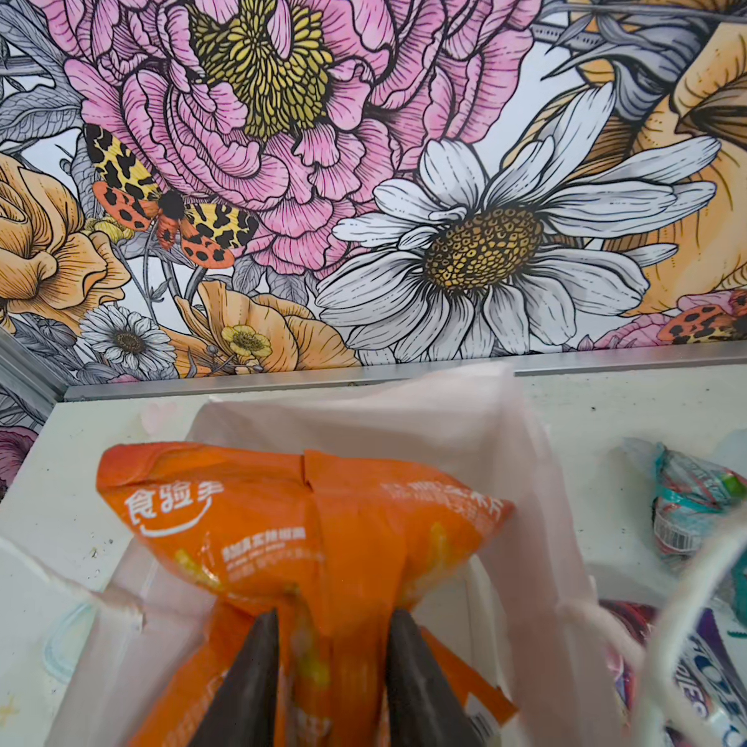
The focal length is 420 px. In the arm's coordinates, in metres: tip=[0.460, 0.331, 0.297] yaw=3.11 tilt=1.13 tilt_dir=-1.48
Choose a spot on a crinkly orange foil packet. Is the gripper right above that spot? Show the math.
Crinkly orange foil packet: pixel (307, 516)
Spot straight below the gripper: (325, 636)
Gap right in the image ≈ 0.001 m
Gap up in the image ≈ 0.019 m
Image right, in the arm's axes = (cos(yaw), sin(yaw)) = (cos(3.11), sin(3.11)) = (-1.000, 0.032)
Image up, in the arm's axes = (-sin(yaw), cos(yaw)) = (-0.032, -1.000)
Move = gap right * image right + gap up * image up = 0.001 * (-1.000, 0.032) + 0.019 * (-0.032, -1.000) = (-0.002, -0.019) m
Goal = tip + move = (0.460, 0.331) + (-0.002, -0.019) = (0.458, 0.312) m
Length of the move = sqrt((-0.002)^2 + (-0.019)^2) = 0.019 m
Lined up (within 0.02 m)? 0.019 < 0.02, so yes
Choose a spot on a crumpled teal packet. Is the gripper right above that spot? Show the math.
Crumpled teal packet: pixel (701, 510)
Spot straight below the gripper: (325, 636)
Gap right in the image ≈ 0.206 m
Gap up in the image ≈ 0.096 m
Image right, in the arm's axes = (cos(yaw), sin(yaw)) = (cos(3.11), sin(3.11)) = (-1.000, 0.032)
Image up, in the arm's axes = (-sin(yaw), cos(yaw)) = (-0.032, -1.000)
Move = gap right * image right + gap up * image up = 0.206 * (-1.000, 0.032) + 0.096 * (-0.032, -1.000) = (-0.209, -0.089) m
Goal = tip + move = (0.460, 0.331) + (-0.209, -0.089) = (0.251, 0.242) m
Length of the move = sqrt((-0.209)^2 + (-0.089)^2) = 0.227 m
Lined up (within 0.02 m)? 0.227 >= 0.02, so no
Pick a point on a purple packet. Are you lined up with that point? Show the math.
Purple packet: pixel (708, 673)
Spot straight below the gripper: (325, 636)
Gap right in the image ≈ 0.174 m
Gap up in the image ≈ 0.008 m (measured in the arm's xy plane; from this camera angle, the point appears below the landing spot)
Image right, in the arm's axes = (cos(yaw), sin(yaw)) = (cos(3.11), sin(3.11)) = (-1.000, 0.032)
Image up, in the arm's axes = (-sin(yaw), cos(yaw)) = (-0.032, -1.000)
Move = gap right * image right + gap up * image up = 0.174 * (-1.000, 0.032) + 0.008 * (-0.032, -1.000) = (-0.174, -0.002) m
Goal = tip + move = (0.460, 0.331) + (-0.174, -0.002) = (0.286, 0.329) m
Length of the move = sqrt((-0.174)^2 + (-0.002)^2) = 0.174 m
Lined up (within 0.02 m)? 0.174 >= 0.02, so no
